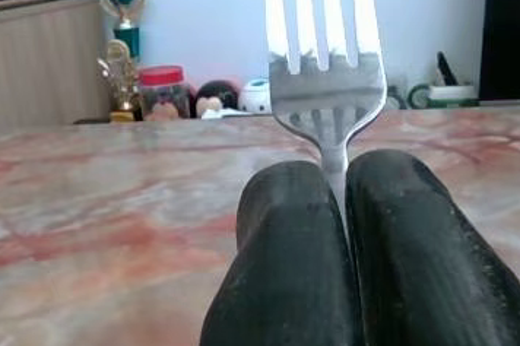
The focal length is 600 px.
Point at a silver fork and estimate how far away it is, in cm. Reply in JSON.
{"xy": [323, 101], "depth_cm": 11.5}
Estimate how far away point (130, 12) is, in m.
1.40
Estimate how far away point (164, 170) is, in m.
0.67
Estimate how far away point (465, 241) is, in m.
0.07
